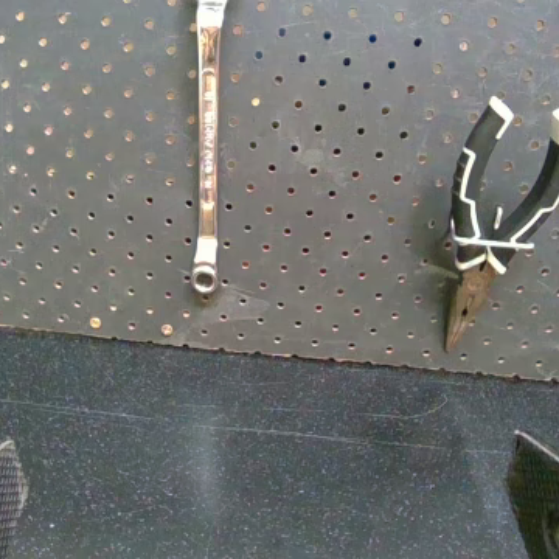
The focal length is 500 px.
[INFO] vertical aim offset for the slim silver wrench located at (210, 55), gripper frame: up: 2.4 inches
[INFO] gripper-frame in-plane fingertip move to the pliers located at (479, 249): right: 4.6 inches, then down: 1.5 inches
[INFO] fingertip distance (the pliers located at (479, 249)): 9.3 inches
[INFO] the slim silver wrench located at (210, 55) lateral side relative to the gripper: left
